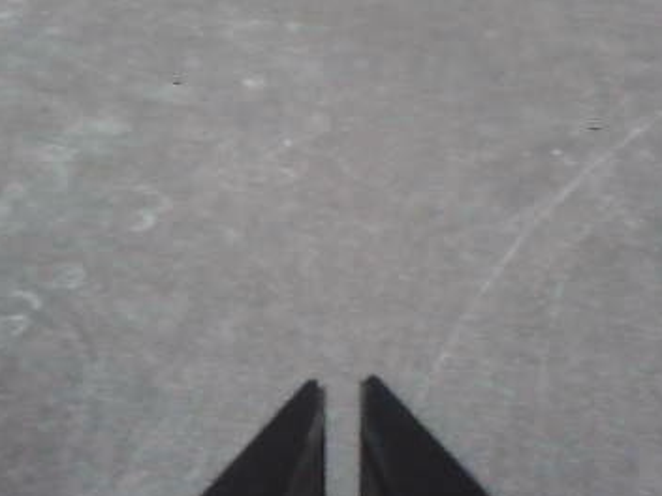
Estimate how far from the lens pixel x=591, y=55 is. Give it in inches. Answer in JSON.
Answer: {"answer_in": 21.3}
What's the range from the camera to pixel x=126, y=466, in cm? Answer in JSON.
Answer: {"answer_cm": 25.2}
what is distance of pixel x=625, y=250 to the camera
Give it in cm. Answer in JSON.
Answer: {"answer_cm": 36.9}
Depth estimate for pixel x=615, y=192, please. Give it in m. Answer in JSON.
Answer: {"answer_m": 0.408}
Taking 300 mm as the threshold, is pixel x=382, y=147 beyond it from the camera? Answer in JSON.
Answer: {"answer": true}
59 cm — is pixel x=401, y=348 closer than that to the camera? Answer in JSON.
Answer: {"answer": true}
